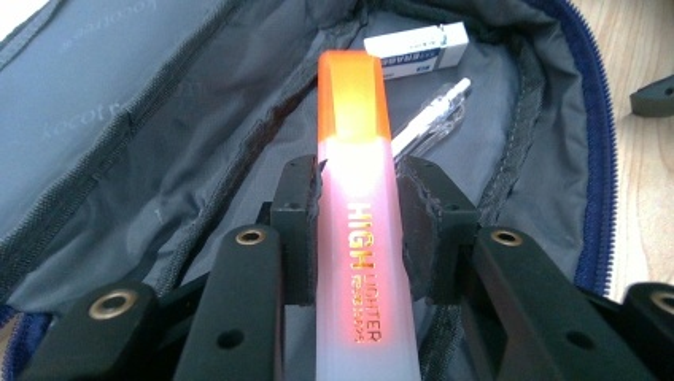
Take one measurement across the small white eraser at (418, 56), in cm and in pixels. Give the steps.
Actual size: about 1.7 cm
Opposite edges: (414, 31), (421, 71)
Apparent size = sqrt((421 - 414)^2 + (71 - 31)^2) = 41 px
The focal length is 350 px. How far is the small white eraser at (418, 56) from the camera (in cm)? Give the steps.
Depth = focal length * actual size / apparent size = 350 * 1.7 / 41 = 14.5 cm
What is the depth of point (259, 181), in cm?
13.6
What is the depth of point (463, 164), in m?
0.136
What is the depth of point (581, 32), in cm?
11.8
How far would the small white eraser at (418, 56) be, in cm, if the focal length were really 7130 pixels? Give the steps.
Depth = focal length * actual size / apparent size = 7130 * 1.7 / 41 = 295.6 cm
